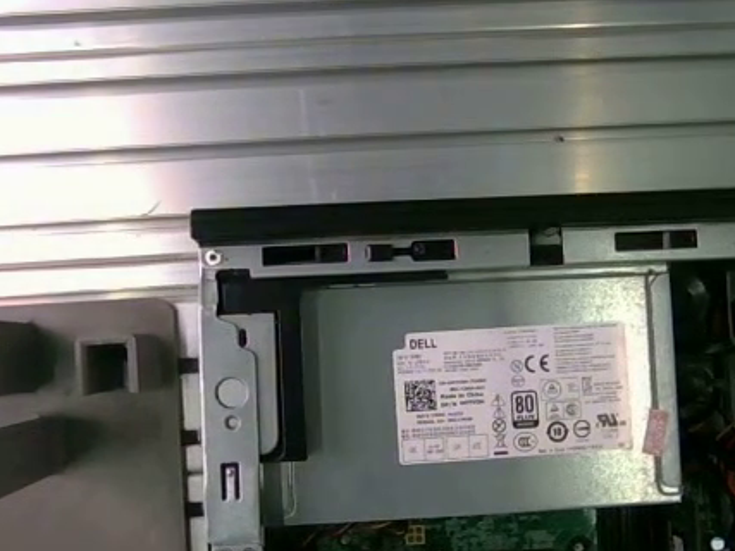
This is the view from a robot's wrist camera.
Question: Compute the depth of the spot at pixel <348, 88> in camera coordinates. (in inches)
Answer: Approx. 15.5 in

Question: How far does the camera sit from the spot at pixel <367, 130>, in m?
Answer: Approx. 0.391 m

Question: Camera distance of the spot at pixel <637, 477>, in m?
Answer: Approx. 0.220 m

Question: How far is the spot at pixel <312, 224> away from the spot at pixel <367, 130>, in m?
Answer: Approx. 0.191 m

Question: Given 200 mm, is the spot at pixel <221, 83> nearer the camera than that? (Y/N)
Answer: N

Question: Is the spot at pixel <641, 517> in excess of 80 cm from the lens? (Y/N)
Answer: N

